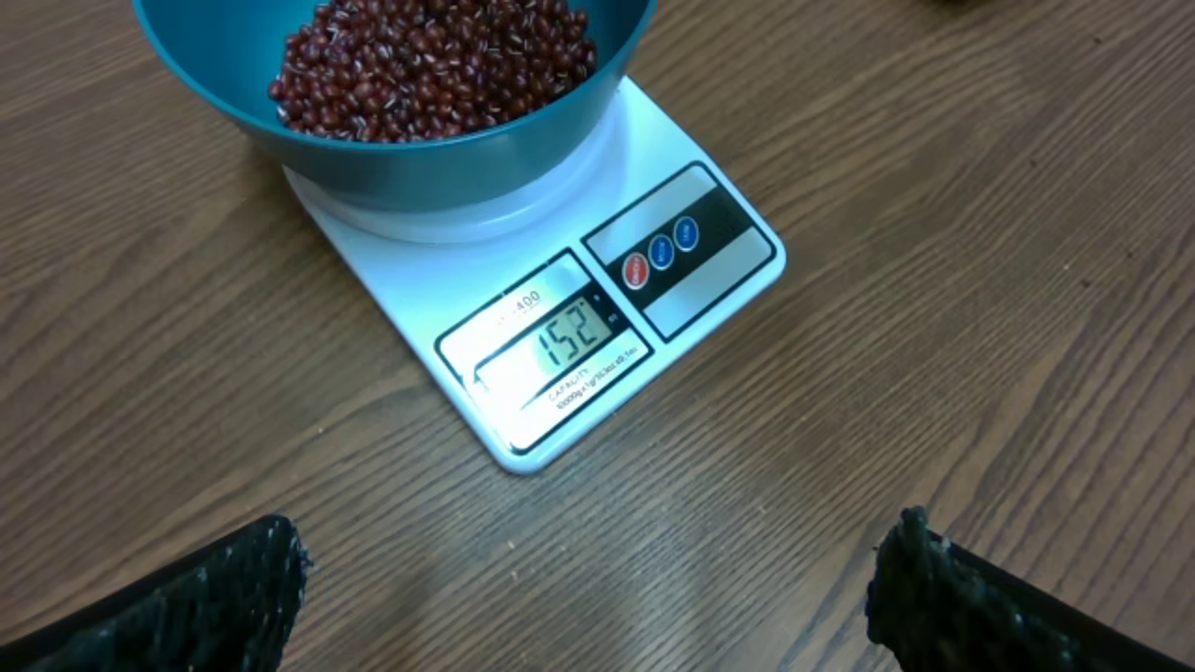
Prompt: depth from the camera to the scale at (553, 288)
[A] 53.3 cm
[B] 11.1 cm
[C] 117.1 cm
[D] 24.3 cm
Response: [D] 24.3 cm

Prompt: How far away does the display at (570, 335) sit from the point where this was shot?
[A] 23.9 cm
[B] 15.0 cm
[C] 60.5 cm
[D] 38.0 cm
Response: [A] 23.9 cm

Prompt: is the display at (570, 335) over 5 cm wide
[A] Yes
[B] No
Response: [B] No

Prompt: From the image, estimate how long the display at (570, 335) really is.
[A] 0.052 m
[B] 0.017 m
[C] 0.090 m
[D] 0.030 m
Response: [A] 0.052 m

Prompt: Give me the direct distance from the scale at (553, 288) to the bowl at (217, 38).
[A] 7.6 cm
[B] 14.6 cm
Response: [B] 14.6 cm

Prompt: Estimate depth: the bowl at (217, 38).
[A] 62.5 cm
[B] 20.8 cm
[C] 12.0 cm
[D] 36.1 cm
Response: [B] 20.8 cm

